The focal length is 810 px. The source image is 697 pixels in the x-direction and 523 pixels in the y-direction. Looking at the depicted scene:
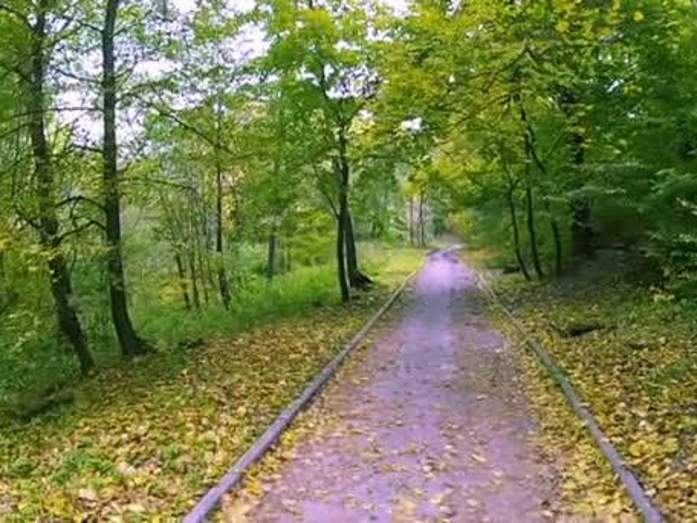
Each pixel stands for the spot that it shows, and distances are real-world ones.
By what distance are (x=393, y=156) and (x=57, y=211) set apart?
10.8 metres

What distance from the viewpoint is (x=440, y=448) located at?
289 inches

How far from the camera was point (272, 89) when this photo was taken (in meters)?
18.5

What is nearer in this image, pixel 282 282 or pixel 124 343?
pixel 124 343

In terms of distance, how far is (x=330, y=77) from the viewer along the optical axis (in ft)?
64.1

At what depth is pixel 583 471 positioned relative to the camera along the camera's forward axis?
6466 mm

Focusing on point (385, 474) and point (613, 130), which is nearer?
point (385, 474)

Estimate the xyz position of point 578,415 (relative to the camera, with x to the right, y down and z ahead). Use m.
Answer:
(2.32, 1.55, 8.17)

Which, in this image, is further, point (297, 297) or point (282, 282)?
point (282, 282)

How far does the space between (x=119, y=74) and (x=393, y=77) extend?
4.13 m

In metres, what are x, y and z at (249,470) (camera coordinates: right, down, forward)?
(-0.81, 1.71, 6.67)

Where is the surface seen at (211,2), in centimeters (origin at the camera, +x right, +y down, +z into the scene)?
(-219, -415, 1299)

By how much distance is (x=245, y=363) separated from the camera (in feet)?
40.1

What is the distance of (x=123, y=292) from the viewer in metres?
13.2

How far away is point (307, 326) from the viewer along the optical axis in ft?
54.5

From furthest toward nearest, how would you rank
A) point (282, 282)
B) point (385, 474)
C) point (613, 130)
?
point (282, 282), point (613, 130), point (385, 474)

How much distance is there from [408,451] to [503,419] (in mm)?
1610

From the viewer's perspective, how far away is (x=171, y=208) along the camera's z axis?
26795 millimetres

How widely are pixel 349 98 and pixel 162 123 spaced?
309 inches

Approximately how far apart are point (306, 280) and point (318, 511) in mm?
20805

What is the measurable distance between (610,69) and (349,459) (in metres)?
12.7

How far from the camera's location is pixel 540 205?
2386 centimetres

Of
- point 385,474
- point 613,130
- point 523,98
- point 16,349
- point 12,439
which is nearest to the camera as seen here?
point 385,474
